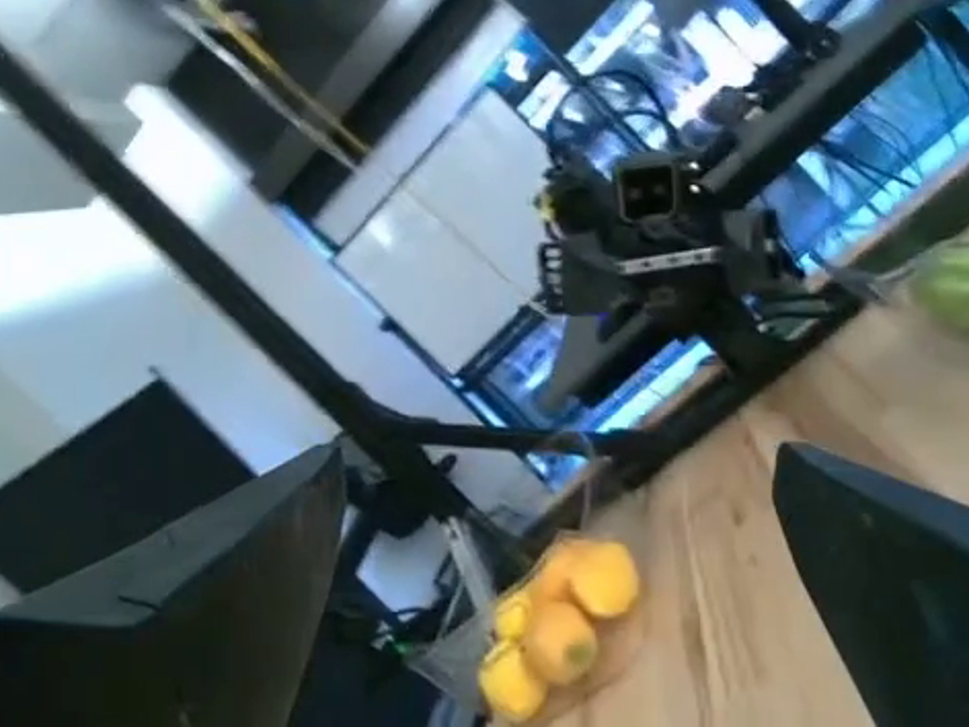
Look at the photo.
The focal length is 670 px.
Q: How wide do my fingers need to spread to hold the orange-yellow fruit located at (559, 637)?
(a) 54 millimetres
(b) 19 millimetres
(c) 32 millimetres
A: a
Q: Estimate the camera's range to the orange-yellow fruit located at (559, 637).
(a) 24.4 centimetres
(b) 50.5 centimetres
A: b
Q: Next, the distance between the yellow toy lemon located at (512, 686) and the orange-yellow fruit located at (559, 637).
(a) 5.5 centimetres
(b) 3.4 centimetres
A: a
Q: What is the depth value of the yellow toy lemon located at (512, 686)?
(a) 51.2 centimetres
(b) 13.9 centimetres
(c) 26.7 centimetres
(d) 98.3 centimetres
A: a
